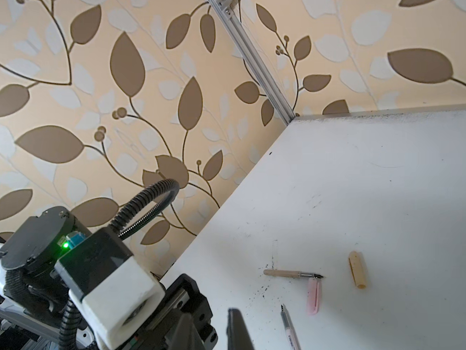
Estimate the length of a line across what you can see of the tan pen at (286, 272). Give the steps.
Actual size ~ 11.8 cm
Endpoints: (263, 271), (323, 276)
Size in pixels = sqrt((323 - 263)**2 + (276 - 271)**2) = 60 px
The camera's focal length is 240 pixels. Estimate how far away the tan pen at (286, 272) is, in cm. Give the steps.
Distance = focal length * actual size / size in pixels = 240 * 11.8 / 60 = 47.2 cm
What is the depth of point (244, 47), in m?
0.781
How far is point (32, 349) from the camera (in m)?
1.073
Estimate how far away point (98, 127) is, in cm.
68.4
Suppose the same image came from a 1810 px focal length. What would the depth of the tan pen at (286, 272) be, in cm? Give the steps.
Distance = focal length * actual size / size in pixels = 1810 * 11.8 / 60 = 356.0 cm
